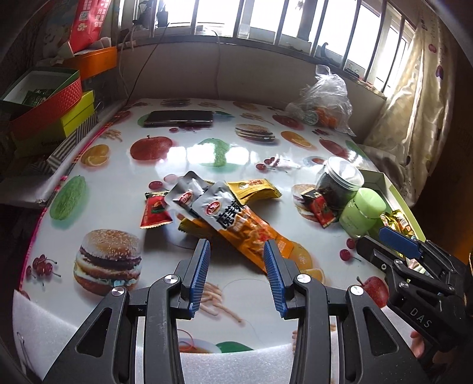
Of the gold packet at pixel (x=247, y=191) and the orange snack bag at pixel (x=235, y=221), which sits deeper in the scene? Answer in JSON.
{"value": "gold packet"}
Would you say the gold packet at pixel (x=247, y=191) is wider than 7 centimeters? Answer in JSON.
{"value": false}
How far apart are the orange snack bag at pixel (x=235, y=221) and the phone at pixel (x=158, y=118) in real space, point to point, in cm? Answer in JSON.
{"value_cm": 33.2}
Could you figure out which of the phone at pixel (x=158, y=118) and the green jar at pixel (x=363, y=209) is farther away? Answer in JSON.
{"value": "phone"}
